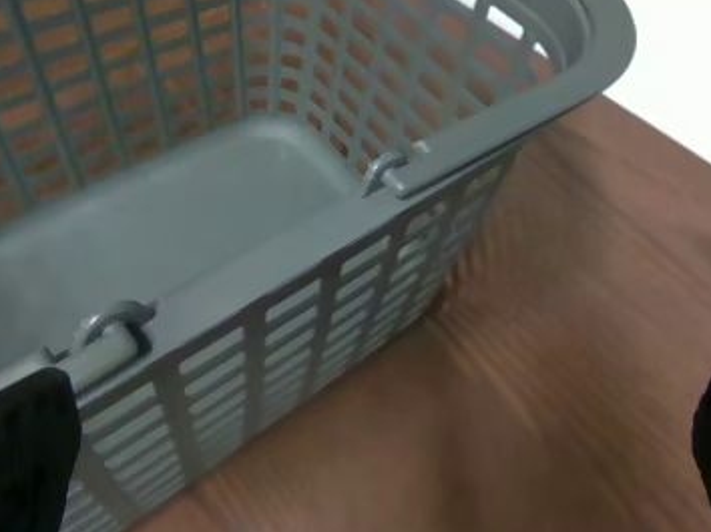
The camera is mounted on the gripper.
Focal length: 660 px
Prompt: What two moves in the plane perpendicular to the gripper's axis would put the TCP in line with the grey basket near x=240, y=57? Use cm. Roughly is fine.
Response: 11 centimeters to the left / 7 centimeters down

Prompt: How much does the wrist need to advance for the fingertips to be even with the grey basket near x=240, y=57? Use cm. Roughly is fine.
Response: about 42 centimeters

